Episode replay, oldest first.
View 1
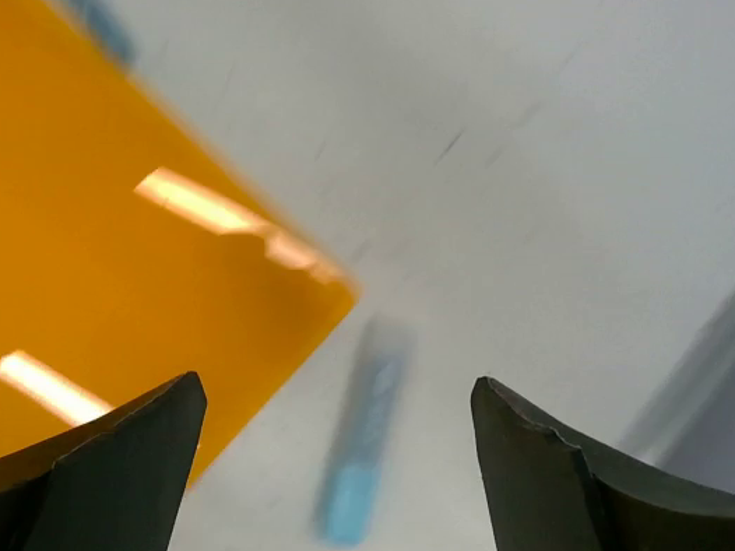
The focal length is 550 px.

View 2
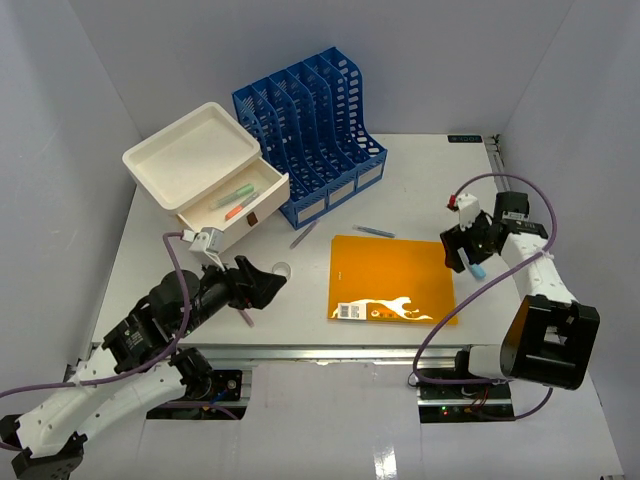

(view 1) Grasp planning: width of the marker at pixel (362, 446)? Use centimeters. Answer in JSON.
{"result_cm": 2.6}
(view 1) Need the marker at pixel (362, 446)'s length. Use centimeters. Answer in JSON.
{"result_cm": 12.1}
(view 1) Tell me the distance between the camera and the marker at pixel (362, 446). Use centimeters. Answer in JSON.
{"result_cm": 28.0}
